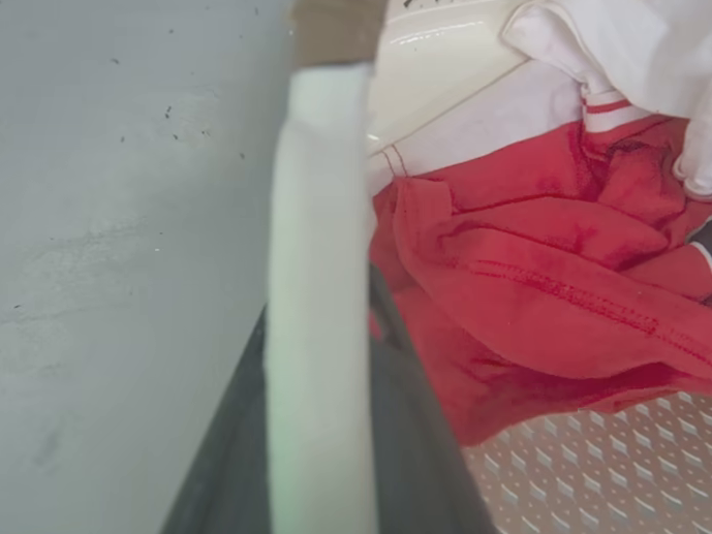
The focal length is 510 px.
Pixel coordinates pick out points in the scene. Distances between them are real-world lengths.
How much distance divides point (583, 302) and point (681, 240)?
5.1 centimetres

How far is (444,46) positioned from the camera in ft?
0.702

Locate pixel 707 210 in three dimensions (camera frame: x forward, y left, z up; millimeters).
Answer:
(206, -143, 23)

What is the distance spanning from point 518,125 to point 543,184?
2.8 cm

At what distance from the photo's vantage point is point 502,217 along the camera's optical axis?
20.5cm

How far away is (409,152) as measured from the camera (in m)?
0.219

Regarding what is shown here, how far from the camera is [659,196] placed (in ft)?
0.679

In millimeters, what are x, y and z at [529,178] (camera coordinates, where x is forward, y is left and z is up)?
(210, -72, 37)

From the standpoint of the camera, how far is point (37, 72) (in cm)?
20.3

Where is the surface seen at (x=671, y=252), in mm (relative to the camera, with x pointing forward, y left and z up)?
(199, -123, 6)

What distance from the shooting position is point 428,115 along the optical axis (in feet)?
0.729

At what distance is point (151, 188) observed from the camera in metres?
0.223

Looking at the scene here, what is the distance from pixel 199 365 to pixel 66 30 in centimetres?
16.0

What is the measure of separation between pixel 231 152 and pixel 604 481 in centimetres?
21.2

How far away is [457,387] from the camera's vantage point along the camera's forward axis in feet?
0.739

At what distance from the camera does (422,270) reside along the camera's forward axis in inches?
8.16

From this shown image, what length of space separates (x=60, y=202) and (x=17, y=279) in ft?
0.139
